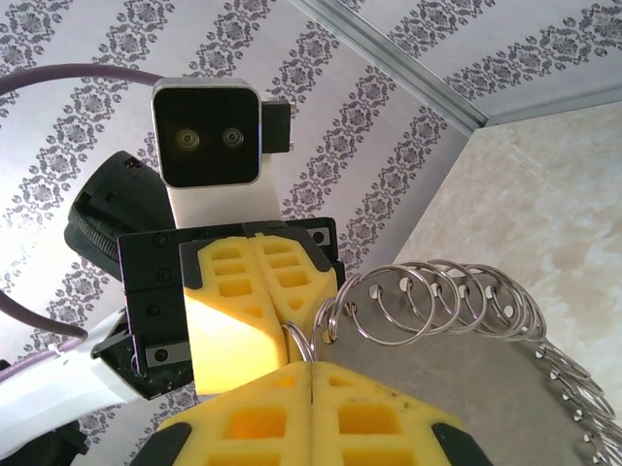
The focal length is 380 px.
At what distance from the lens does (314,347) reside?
10.8 cm

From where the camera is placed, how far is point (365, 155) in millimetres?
753

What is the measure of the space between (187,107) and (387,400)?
5.28 inches

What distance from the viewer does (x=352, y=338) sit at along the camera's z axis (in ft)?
0.417

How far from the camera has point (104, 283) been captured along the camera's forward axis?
0.702 metres

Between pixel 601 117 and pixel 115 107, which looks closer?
pixel 601 117

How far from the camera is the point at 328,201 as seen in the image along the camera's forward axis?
0.754m

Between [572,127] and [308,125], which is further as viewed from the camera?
[308,125]

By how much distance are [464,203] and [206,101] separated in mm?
558

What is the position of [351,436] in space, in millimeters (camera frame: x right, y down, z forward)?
(6, 32, 60)

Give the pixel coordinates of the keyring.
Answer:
[442, 296]

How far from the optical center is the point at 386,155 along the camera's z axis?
75.9 cm

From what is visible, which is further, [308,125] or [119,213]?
[308,125]

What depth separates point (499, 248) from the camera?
49.7 centimetres

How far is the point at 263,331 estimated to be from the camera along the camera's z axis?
10.3cm

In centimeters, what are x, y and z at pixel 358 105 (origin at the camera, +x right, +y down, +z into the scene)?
(9.0, -25.4, 73.4)

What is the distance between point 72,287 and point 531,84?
33.40 inches

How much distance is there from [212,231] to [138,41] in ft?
2.079
